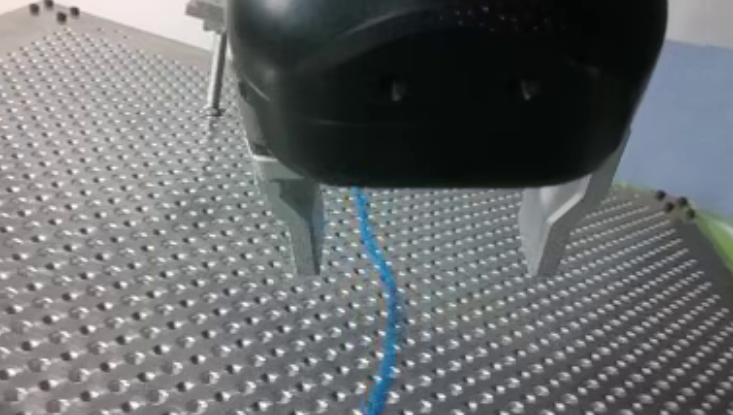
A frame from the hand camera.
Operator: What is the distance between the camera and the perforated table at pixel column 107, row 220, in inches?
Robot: Approx. 16.0 inches
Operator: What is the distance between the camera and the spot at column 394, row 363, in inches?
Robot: Approx. 14.4 inches
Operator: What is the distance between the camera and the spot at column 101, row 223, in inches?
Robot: Approx. 15.8 inches
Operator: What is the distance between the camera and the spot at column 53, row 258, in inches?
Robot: Approx. 14.3 inches
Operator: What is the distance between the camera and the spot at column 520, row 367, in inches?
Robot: Approx. 15.5 inches
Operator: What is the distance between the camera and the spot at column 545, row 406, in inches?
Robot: Approx. 14.5 inches
